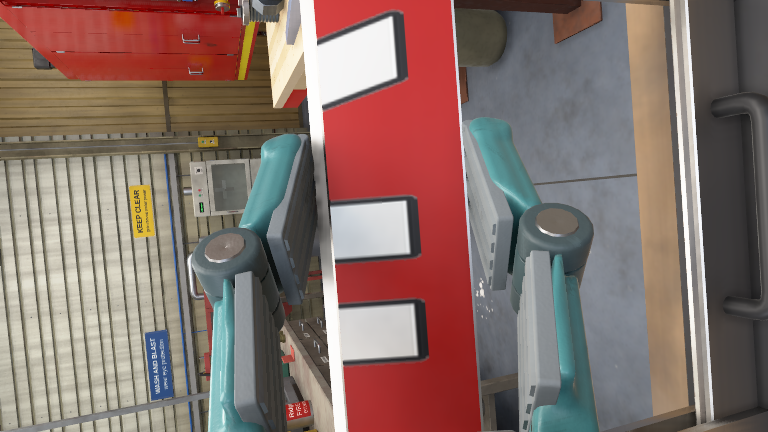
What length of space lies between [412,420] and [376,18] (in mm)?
115

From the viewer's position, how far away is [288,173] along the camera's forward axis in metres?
0.124

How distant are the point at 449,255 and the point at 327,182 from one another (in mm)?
41

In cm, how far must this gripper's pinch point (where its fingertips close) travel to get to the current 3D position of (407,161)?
1.0

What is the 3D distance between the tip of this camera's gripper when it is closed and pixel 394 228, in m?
0.012

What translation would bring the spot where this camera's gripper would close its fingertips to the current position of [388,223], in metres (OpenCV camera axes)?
(0.000, 0.010, 0.003)

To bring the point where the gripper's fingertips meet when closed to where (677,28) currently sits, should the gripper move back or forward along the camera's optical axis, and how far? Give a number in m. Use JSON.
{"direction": "forward", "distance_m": 0.153}

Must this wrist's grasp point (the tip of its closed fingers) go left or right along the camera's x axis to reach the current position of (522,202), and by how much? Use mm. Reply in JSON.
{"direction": "right", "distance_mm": 29}

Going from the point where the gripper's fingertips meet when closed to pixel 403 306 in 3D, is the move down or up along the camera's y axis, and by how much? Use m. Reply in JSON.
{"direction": "down", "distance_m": 0.034}

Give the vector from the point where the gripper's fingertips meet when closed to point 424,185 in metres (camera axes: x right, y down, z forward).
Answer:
(0.010, -0.001, 0.002)

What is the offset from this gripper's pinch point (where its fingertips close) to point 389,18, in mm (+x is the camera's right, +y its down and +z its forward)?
(0, -48, 1)

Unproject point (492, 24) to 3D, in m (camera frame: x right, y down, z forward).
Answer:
(0.435, -0.768, 1.949)

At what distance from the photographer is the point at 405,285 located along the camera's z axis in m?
0.139

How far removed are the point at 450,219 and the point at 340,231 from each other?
32mm

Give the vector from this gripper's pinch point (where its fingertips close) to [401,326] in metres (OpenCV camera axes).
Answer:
(0.004, 0.039, 0.004)

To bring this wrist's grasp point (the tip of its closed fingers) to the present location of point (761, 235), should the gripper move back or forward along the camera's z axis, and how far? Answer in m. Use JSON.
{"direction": "forward", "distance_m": 0.135}

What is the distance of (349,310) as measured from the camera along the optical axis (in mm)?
140

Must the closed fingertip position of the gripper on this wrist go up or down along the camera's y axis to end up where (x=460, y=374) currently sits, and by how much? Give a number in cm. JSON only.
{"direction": "down", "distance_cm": 5.3}

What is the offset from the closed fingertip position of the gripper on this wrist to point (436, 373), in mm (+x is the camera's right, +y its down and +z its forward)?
(14, 53, 4)

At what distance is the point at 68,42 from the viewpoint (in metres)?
3.475
